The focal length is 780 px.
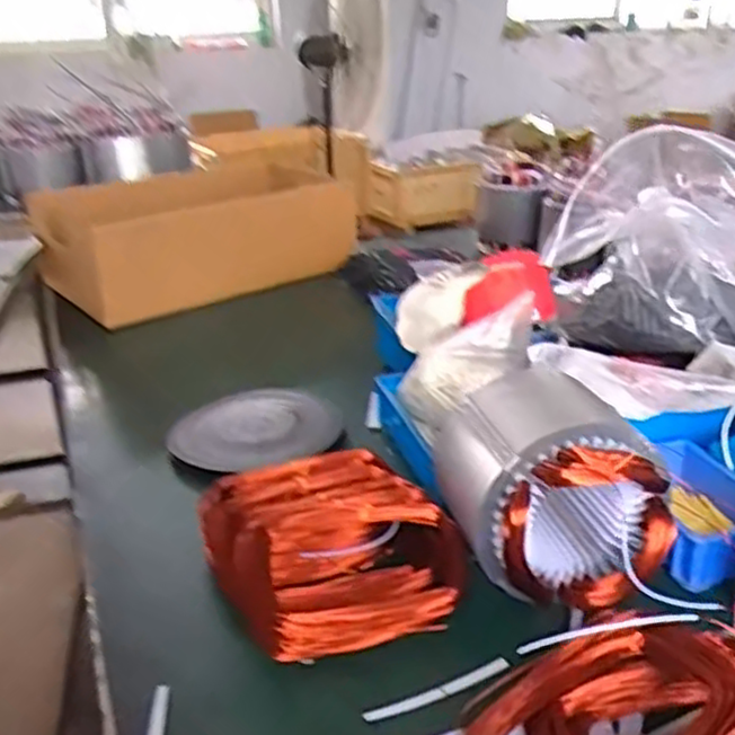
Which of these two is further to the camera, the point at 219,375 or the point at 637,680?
the point at 219,375

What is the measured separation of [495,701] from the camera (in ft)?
1.666

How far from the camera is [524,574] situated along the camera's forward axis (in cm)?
57.0

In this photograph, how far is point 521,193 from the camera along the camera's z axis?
1561mm

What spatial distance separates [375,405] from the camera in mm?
923

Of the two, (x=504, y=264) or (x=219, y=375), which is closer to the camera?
(x=504, y=264)

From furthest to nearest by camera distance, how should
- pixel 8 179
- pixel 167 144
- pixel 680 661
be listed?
pixel 167 144, pixel 8 179, pixel 680 661

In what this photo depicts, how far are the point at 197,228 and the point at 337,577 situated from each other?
749mm

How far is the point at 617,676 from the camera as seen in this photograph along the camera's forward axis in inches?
20.65

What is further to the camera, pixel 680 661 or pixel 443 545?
pixel 443 545

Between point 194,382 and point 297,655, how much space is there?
0.904 meters

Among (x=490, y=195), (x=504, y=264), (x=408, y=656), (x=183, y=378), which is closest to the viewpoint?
(x=408, y=656)

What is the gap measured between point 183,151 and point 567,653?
1.820 m

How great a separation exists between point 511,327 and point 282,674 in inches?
16.29

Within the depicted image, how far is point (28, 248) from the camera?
136.0cm

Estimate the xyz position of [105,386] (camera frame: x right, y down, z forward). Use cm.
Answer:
(-44.5, 3.2, 133.1)

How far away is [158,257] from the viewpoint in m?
1.219

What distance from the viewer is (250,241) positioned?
52.13 inches

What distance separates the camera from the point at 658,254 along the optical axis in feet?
2.770

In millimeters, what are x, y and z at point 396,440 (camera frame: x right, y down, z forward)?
(32, 80, 864)

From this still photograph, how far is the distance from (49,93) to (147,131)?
0.500 metres

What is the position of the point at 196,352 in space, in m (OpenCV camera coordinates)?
(-0.304, -0.027, 1.394)

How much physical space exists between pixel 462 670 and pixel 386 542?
0.136m
